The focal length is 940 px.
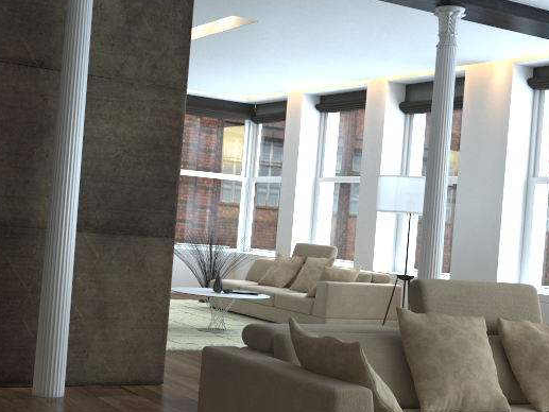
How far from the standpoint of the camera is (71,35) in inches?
222

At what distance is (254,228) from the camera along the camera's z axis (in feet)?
48.1

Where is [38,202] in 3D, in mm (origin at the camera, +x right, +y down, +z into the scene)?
(-1480, -23, 5842)

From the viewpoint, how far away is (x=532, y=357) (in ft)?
14.8

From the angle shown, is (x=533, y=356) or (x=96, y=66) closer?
(x=533, y=356)

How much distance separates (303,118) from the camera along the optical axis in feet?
43.2

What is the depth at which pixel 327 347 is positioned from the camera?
350 cm

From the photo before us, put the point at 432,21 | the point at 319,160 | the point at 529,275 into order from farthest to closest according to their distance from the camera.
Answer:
the point at 319,160 > the point at 529,275 > the point at 432,21

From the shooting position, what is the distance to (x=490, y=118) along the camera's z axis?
10.1 meters

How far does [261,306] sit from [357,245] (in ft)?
5.49

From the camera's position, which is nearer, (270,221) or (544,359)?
(544,359)

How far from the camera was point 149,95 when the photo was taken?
623 cm

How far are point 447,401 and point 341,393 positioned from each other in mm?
941

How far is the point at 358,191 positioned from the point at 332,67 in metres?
2.16

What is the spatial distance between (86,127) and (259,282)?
5807 millimetres

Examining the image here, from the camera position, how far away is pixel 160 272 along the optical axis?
20.7ft

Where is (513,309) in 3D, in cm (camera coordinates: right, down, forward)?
(118, 51, 475)

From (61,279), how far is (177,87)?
157 centimetres

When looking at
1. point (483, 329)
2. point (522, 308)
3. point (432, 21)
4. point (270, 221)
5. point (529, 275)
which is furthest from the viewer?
point (270, 221)

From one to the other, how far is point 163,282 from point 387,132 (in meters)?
5.89

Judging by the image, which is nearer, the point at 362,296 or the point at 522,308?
the point at 522,308

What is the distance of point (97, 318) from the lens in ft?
19.9

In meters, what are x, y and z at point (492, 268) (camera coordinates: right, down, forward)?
(2.25, 0.64, 9.90)
